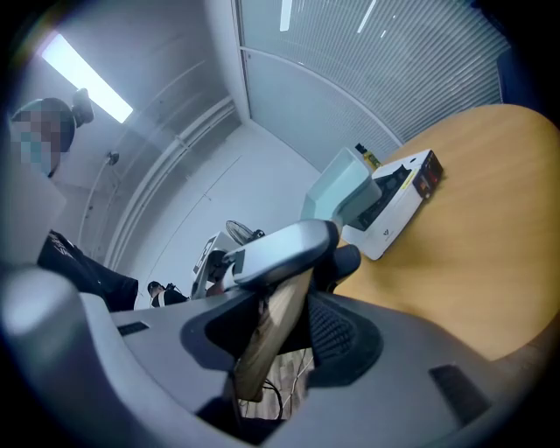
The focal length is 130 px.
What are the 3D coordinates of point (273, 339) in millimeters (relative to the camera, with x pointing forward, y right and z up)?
(71, -5, -77)

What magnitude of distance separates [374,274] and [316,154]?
5.338 feet

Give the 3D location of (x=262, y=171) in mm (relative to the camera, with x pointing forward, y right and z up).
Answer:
(1893, -277, 789)

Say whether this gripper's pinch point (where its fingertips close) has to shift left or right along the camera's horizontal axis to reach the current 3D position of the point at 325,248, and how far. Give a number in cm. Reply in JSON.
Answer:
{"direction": "right", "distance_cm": 3.0}

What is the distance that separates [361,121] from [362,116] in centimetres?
3.9

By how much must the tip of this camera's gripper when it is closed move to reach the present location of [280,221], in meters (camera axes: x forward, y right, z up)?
(1.762, 0.005, 0.079)

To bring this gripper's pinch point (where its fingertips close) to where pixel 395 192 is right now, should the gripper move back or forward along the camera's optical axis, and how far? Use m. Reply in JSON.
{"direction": "forward", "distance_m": 0.147}

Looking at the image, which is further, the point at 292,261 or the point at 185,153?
the point at 185,153

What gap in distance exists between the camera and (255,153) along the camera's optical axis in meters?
1.910

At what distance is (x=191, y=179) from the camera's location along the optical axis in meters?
1.855

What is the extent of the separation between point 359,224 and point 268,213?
5.286 ft

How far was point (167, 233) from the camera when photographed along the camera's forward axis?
1764mm

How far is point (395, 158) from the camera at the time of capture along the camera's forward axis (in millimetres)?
538

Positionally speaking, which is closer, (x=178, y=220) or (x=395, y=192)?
(x=395, y=192)

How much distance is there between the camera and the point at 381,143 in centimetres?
79.4

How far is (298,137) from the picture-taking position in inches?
57.97

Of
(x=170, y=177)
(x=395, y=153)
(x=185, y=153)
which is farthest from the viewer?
(x=170, y=177)

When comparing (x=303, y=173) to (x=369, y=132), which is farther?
(x=303, y=173)

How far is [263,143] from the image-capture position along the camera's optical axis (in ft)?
6.272

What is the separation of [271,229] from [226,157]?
136.5 centimetres

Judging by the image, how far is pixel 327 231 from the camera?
0.067 m

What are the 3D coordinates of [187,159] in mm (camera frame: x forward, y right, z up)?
(1839, -1569, 1083)

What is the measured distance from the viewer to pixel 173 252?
1.748 meters

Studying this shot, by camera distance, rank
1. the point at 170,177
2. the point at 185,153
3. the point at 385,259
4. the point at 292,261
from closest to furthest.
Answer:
1. the point at 292,261
2. the point at 385,259
3. the point at 185,153
4. the point at 170,177

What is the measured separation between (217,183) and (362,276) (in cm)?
212.4

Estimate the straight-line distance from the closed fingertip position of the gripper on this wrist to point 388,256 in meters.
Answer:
0.287

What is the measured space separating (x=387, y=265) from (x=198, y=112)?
8.253 feet
